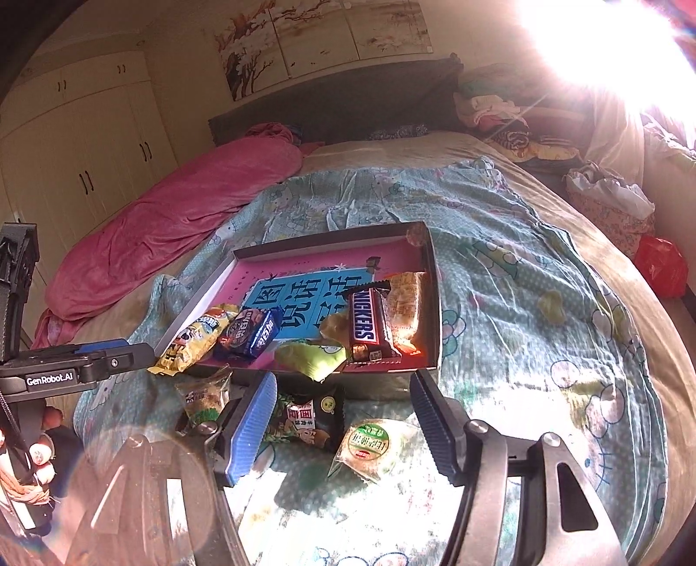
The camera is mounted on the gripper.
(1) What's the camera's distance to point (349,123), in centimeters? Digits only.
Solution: 165.1
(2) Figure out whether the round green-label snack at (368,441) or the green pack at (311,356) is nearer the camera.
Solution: round green-label snack
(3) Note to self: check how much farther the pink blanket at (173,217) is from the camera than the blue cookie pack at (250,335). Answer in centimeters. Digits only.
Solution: 36.9
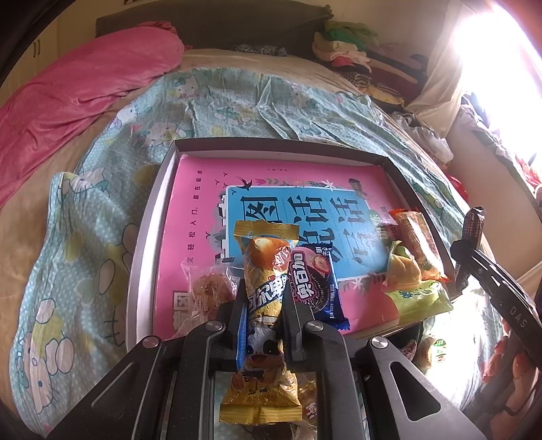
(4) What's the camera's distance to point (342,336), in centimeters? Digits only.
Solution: 6.9
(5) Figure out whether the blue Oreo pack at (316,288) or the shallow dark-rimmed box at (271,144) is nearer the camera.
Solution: blue Oreo pack
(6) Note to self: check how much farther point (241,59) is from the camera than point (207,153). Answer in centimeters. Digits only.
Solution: 56.5
